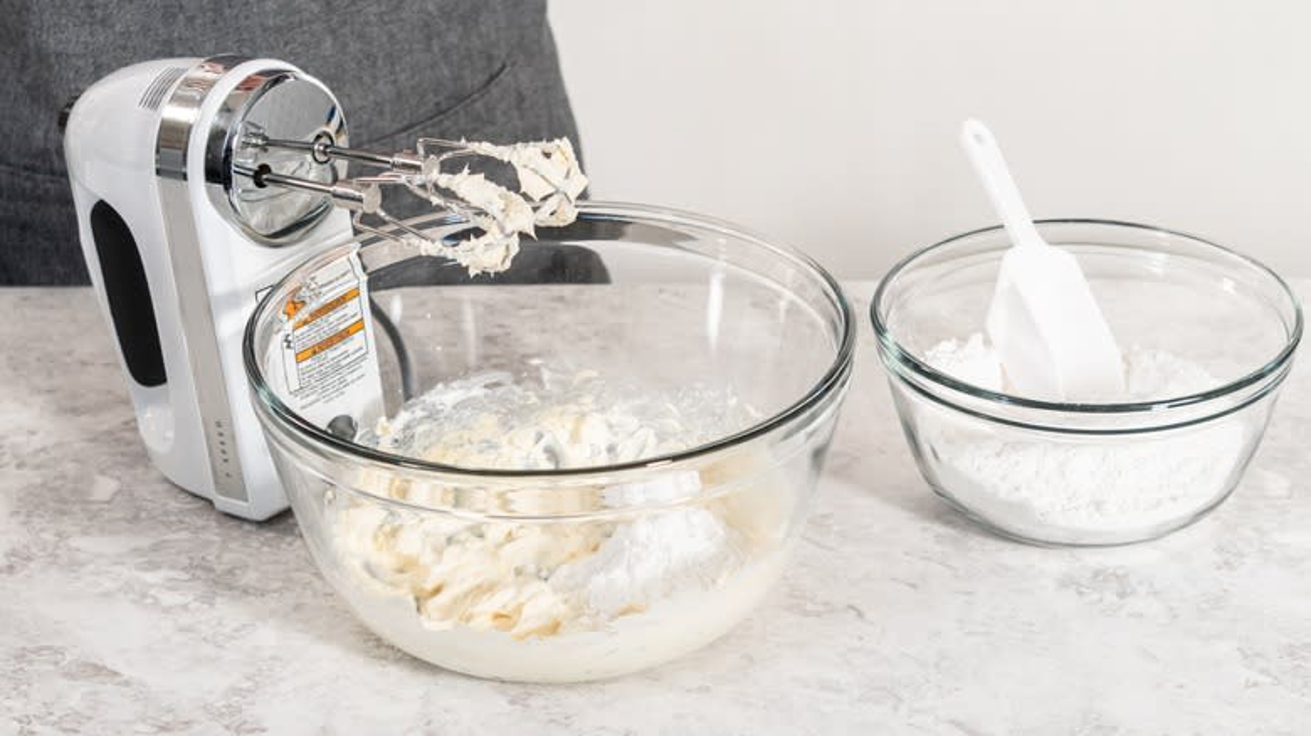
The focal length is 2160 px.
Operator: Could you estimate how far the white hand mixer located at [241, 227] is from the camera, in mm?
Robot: 963 mm
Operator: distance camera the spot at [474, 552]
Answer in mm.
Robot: 905 mm
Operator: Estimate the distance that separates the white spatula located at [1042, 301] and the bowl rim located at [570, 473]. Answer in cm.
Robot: 29 cm
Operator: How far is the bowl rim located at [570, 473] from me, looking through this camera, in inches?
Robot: 34 in
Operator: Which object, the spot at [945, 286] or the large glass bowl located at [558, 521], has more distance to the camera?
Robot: The spot at [945, 286]
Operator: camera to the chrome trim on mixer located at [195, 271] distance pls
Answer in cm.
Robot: 97 cm
